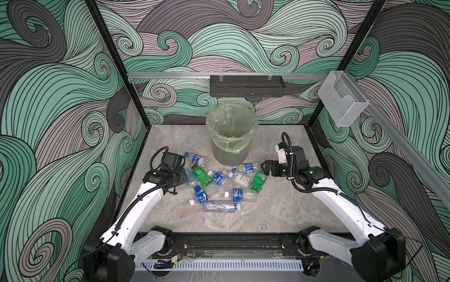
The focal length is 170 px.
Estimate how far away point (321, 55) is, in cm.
89.2
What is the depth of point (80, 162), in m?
0.69
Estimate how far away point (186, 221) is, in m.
0.82
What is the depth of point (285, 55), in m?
0.90
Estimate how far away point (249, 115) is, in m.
0.94
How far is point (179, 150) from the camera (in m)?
1.09
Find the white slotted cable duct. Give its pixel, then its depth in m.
(200, 264), 0.711 m
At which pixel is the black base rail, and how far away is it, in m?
(191, 245), 0.764 m
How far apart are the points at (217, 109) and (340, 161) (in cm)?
75.7
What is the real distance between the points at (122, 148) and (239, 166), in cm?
67.6
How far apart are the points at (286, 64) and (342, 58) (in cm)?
28.9
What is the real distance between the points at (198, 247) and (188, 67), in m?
0.90
